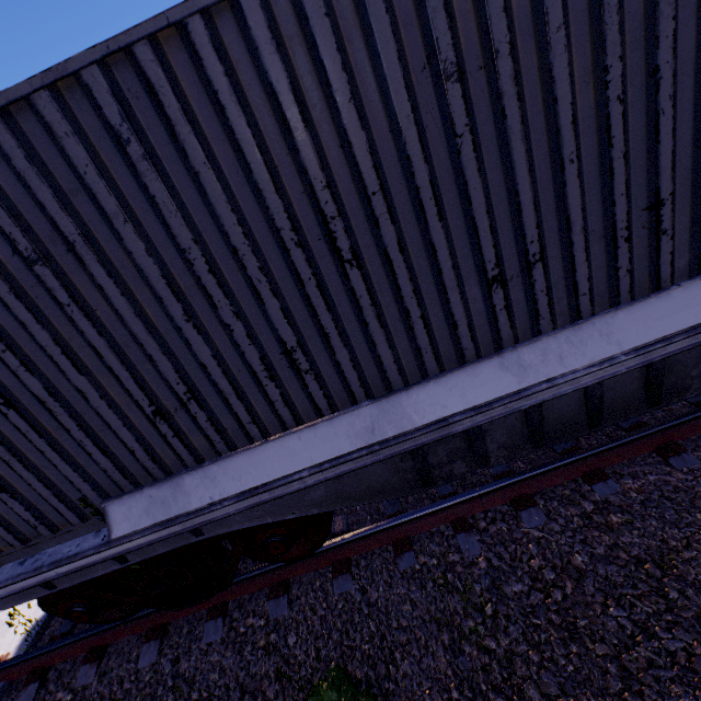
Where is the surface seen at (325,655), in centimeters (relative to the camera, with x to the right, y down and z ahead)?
(-20, 250, 288)

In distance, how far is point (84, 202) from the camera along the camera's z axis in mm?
1951

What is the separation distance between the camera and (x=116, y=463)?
2.65 metres

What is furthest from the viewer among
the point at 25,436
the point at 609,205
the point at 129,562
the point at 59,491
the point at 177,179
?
the point at 129,562

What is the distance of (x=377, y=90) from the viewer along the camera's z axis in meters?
1.85

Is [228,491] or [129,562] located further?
[129,562]

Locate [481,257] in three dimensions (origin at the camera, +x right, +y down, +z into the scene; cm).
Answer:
(83, -59, 223)

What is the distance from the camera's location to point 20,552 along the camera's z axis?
114 inches

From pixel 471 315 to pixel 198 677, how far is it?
152 inches

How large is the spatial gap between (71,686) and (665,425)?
244 inches

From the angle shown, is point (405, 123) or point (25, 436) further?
point (25, 436)

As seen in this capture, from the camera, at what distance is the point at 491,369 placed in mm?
2477

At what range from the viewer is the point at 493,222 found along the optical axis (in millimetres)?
2166

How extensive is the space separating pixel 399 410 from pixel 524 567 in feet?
5.74

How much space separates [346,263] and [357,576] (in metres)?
2.86

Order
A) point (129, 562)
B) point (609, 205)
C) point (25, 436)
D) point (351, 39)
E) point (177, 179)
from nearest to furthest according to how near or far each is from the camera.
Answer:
point (351, 39)
point (177, 179)
point (609, 205)
point (25, 436)
point (129, 562)

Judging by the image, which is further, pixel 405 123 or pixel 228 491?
pixel 228 491

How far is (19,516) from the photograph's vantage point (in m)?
2.80

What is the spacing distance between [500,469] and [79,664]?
4.82 m

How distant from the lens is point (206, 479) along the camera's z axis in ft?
8.68

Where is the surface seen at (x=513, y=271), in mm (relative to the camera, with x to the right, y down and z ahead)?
(1075, -525, 2316)

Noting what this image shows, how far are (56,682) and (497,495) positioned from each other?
15.8 ft

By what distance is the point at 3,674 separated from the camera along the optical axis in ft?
12.3
